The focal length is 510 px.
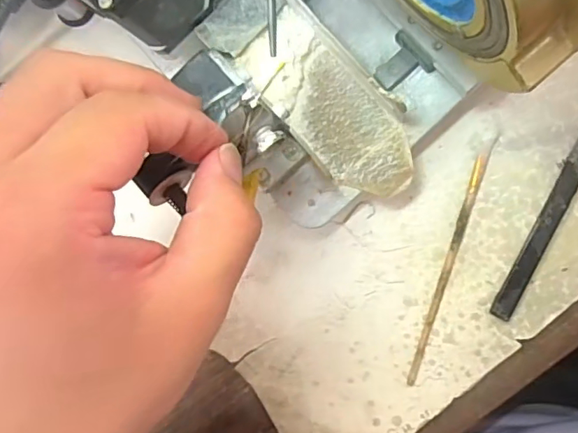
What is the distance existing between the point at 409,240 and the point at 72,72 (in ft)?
0.693

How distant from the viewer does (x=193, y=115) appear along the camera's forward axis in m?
0.163

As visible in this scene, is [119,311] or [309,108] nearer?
[119,311]

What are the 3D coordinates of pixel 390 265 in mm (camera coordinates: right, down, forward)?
(61, 29, 307)

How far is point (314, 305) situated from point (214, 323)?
0.517ft

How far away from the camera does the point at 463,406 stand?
0.299m

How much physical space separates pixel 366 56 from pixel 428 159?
71mm

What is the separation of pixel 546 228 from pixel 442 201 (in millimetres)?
60

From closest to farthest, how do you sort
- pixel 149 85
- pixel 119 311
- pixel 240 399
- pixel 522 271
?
pixel 119 311
pixel 149 85
pixel 522 271
pixel 240 399

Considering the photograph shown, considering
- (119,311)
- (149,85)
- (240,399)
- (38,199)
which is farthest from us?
(240,399)

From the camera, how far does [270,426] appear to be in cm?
32.3

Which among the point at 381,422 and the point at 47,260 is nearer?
the point at 47,260

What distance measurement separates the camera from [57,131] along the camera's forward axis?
0.456ft

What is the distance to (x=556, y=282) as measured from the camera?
28.8cm

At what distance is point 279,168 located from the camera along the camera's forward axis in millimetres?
291

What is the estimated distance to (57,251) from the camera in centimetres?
12.8

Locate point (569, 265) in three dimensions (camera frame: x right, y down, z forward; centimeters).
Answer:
(16.1, 2.8, 28.6)

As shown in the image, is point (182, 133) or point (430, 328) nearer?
point (182, 133)

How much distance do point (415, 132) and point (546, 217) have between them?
3.47 inches

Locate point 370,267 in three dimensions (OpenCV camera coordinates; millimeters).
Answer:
(49, 31, 310)

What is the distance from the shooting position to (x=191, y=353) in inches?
6.21

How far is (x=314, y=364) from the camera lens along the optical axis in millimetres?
315

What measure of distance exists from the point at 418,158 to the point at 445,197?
1.12 inches
